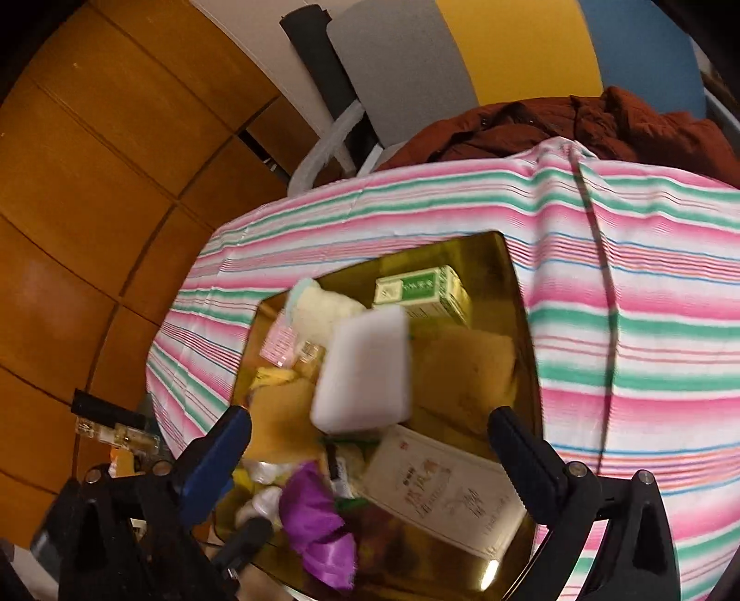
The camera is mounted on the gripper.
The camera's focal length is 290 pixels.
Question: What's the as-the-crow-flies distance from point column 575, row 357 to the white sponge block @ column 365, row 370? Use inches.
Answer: 6.1

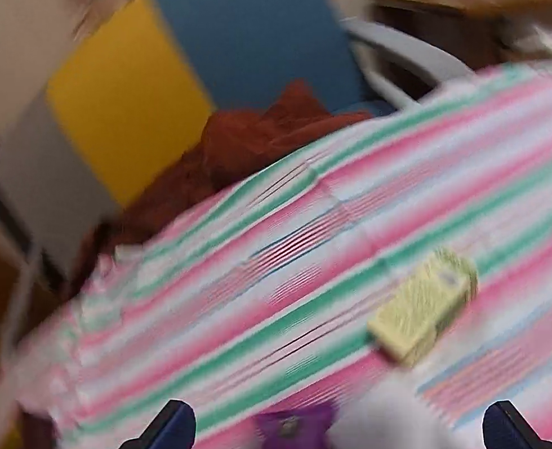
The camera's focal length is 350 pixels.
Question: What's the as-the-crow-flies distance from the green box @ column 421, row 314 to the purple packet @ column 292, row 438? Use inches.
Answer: 4.1

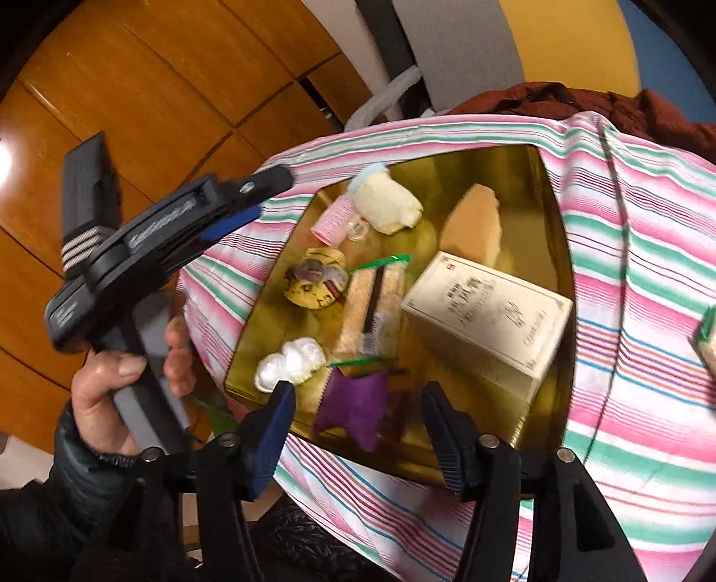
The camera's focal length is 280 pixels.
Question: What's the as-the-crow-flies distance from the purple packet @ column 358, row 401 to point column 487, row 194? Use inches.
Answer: 6.9

